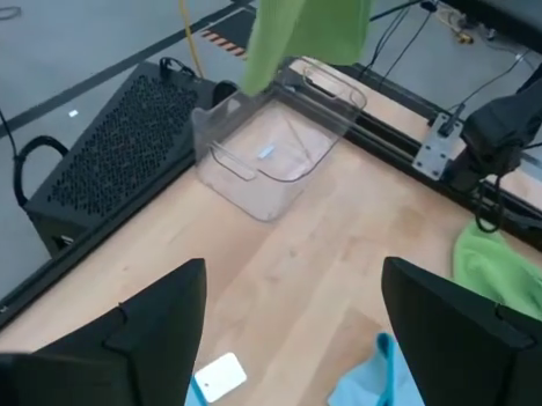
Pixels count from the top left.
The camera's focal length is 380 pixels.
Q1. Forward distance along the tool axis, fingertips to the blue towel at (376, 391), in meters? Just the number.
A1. 0.216

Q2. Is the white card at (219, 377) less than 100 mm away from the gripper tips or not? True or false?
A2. False

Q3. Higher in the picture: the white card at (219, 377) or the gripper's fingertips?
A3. The gripper's fingertips

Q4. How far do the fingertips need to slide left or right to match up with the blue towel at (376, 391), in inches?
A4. right 4.4

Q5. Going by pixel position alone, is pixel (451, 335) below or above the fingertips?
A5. Below

